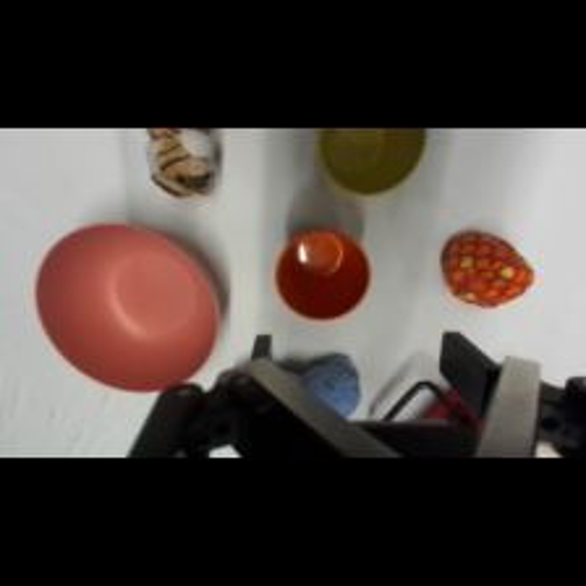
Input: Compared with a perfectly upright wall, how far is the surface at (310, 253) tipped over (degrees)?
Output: roughly 90 deg
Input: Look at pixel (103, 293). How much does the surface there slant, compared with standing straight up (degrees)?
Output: roughly 47 deg
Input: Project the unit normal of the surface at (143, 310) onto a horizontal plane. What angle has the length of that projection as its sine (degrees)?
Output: roughly 3 deg
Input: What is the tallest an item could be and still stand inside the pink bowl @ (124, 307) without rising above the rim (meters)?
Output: roughly 0.056 meters
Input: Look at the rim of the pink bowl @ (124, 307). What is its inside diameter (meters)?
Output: roughly 0.158 meters
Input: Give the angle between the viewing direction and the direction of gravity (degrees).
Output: roughly 19 deg
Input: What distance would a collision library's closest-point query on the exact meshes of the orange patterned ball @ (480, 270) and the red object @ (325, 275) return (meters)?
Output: roughly 0.085 meters
